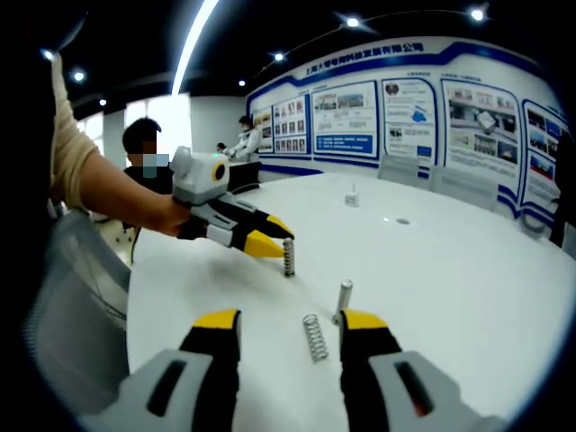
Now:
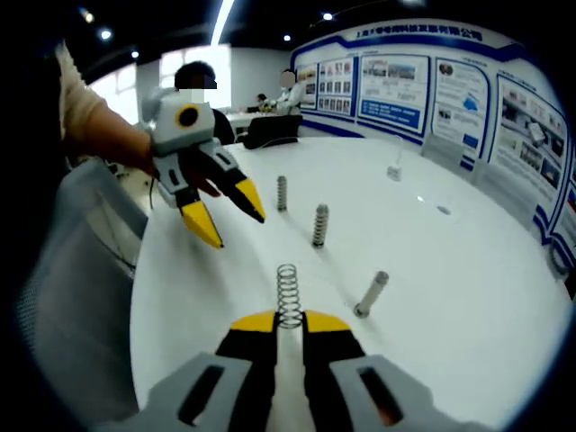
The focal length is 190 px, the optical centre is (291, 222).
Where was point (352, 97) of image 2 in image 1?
[306, 135]
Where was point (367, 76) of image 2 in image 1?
[319, 111]
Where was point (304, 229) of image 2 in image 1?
[275, 263]
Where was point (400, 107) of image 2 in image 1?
[353, 136]
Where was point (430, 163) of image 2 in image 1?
[387, 183]
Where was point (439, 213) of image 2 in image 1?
[399, 225]
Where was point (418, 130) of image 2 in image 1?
[373, 154]
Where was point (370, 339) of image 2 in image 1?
hidden
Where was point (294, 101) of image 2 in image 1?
[252, 147]
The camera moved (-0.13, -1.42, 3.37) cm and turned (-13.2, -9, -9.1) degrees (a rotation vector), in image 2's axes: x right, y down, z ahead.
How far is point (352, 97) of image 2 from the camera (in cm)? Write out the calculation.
Match in image 1: (306, 135)
Lens distortion: too large to triangulate
Depth ~ 241.0 cm
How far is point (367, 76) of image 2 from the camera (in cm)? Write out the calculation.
Match in image 1: (319, 111)
Lens distortion: too large to triangulate
Depth ~ 195.8 cm
